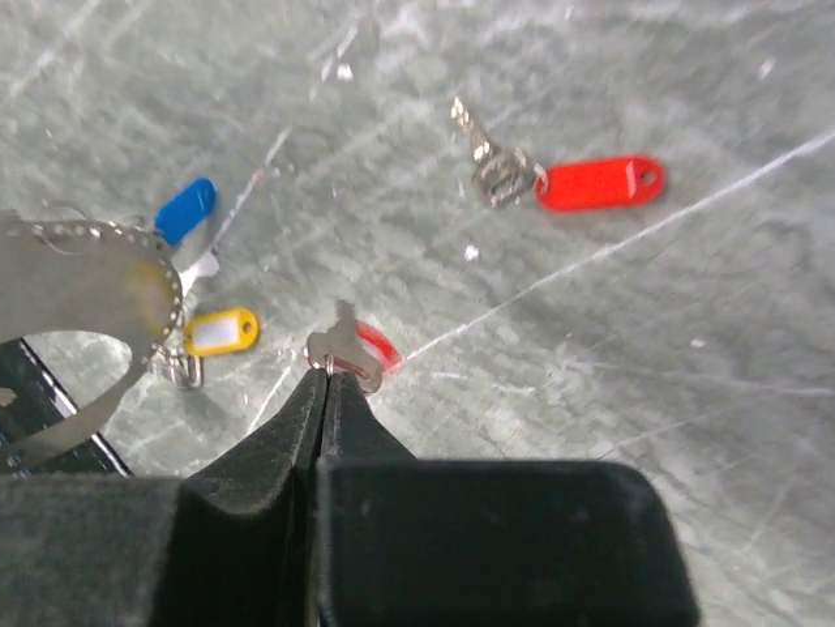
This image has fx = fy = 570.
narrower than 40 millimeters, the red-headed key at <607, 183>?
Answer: yes
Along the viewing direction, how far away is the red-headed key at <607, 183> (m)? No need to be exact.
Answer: 0.23 meters
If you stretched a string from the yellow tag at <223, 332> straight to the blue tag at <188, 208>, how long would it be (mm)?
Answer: 68 millimeters
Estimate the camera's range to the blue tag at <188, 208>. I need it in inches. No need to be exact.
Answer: 12 inches
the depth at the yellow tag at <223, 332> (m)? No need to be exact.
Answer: 0.31 meters
